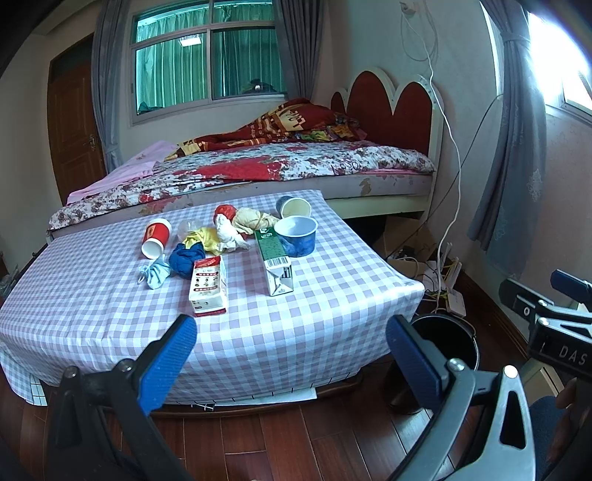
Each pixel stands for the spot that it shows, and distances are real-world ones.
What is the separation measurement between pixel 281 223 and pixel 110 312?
0.377 m

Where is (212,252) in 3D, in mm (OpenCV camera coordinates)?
(-159, 0, 454)

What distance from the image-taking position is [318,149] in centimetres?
111.9

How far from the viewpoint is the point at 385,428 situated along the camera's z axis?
45.8 cm

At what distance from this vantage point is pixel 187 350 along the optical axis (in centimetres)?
9.8

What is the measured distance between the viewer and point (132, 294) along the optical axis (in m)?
0.350

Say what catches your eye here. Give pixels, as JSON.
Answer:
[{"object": "table", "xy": [92, 296]}]

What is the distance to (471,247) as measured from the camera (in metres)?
0.824

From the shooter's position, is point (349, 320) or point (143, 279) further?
point (143, 279)

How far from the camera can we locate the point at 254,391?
38.5 cm

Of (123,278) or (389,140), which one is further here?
(389,140)

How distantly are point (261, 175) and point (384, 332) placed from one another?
2.116ft

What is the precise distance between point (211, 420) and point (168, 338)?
637 millimetres

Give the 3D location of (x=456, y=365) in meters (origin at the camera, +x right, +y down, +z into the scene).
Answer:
(0.064, 0.043, 0.061)

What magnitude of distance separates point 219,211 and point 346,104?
1750 mm

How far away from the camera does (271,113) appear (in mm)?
1682

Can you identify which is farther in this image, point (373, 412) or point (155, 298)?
point (373, 412)

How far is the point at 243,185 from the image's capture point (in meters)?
0.764
